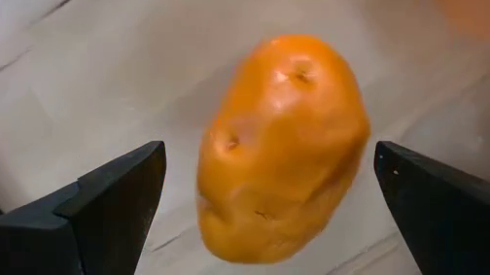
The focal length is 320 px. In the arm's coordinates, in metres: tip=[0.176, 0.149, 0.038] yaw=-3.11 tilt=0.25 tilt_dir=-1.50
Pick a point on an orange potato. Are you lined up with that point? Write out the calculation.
Orange potato: pixel (282, 149)
Where the gripper would land: (274, 157)
Offset right in the image ≈ 0.001 m
Offset up in the image ≈ 0.006 m
Image right, in the arm's axes = (cos(yaw), sin(yaw)) = (cos(-3.11), sin(-3.11)) = (-1.000, -0.032)
Image up, in the arm's axes = (-sin(yaw), cos(yaw)) = (0.032, -1.000)
Move = offset right × image right + offset up × image up = 0.001 × (-1.000, -0.032) + 0.006 × (0.032, -1.000) = (-0.001, -0.006) m
Target = tip + move = (0.176, 0.149) + (-0.001, -0.006) = (0.175, 0.143) m
Distance to move = √((-0.001)² + (-0.006)²) = 0.006 m
Lined up (within 0.02 m)? 0.006 < 0.02, so yes
